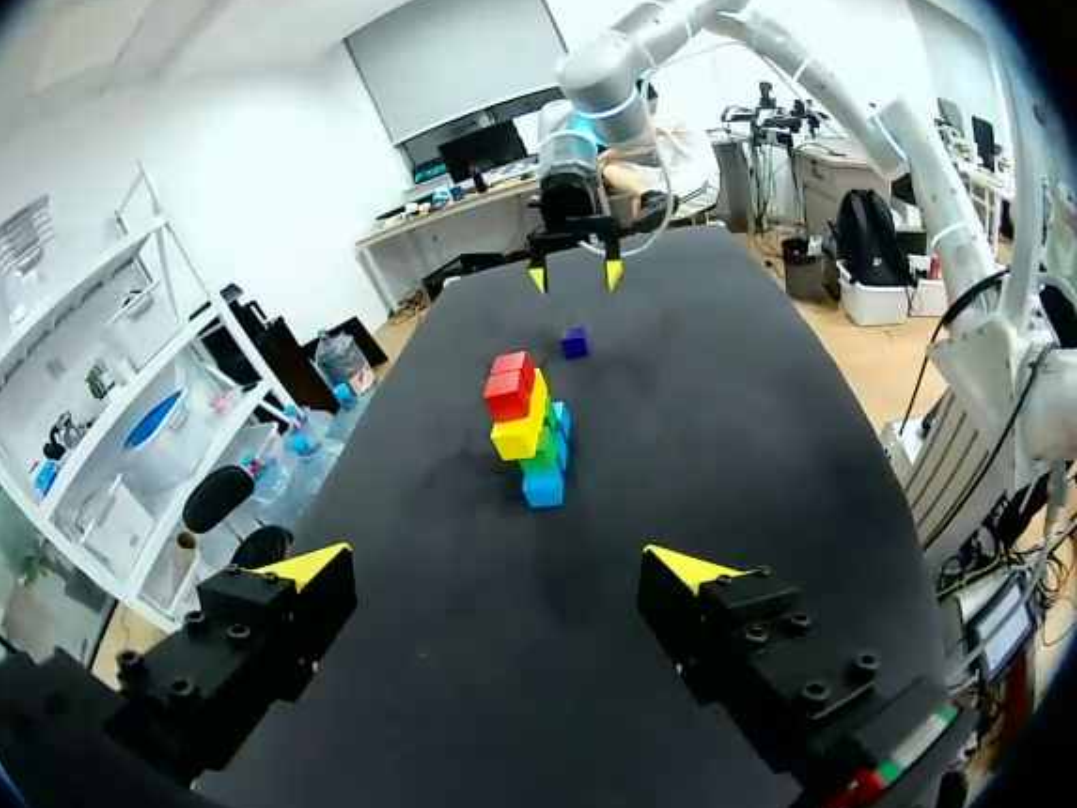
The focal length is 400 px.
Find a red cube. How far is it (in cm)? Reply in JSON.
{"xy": [506, 389], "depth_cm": 32.6}
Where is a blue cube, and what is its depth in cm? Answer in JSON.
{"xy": [540, 487], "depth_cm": 35.2}
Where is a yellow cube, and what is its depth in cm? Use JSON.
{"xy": [515, 436], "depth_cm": 32.8}
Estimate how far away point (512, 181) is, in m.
2.350
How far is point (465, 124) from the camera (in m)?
2.819
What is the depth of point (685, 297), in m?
0.548
